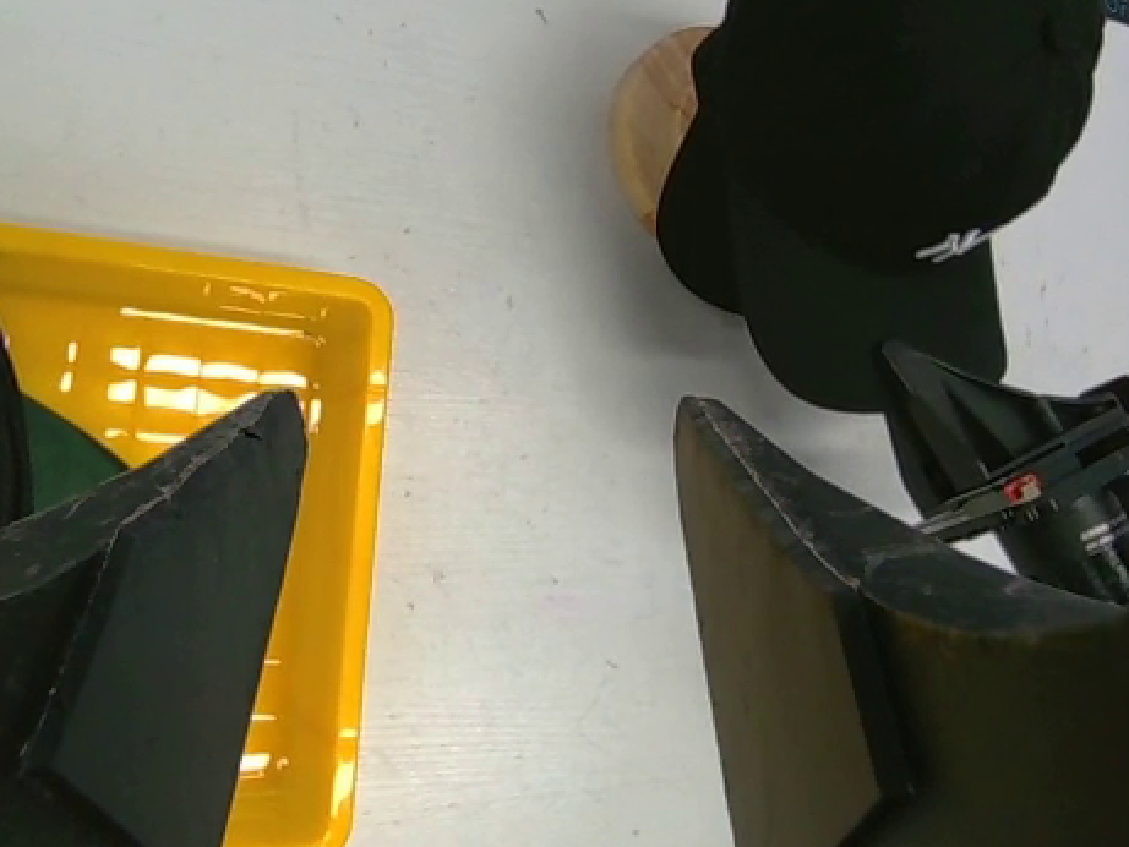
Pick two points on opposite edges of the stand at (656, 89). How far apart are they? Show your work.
Physical size ~ 10.9 cm
Edge pixels: (623, 194), (676, 31)
Size in pixels = sqrt((676 - 623)**2 + (194 - 31)**2) = 171 px
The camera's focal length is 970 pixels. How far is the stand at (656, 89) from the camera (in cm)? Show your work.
Distance = focal length * physical size / size in pixels = 970 * 10.9 / 171 = 61.8 cm
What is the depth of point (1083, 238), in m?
0.760
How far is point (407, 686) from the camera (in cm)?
47.3
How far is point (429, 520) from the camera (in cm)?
49.4
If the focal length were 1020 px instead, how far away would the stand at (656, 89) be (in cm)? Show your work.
Distance = focal length * physical size / size in pixels = 1020 * 10.9 / 171 = 65.0 cm
